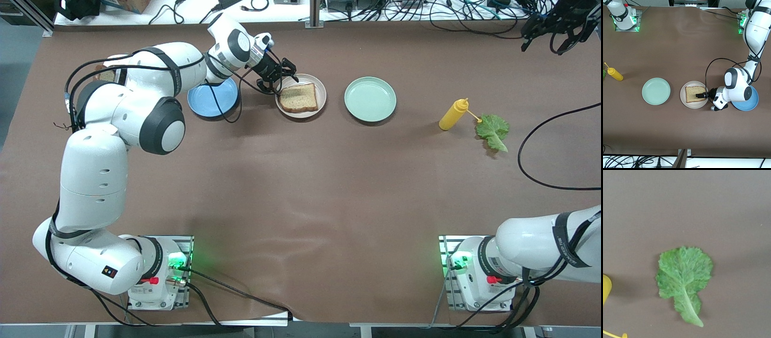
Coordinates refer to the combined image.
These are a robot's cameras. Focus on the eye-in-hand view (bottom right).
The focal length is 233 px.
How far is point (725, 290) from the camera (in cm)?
50.3
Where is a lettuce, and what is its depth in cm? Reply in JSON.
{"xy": [685, 277], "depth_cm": 46.6}
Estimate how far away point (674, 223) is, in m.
0.450
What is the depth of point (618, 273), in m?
0.474
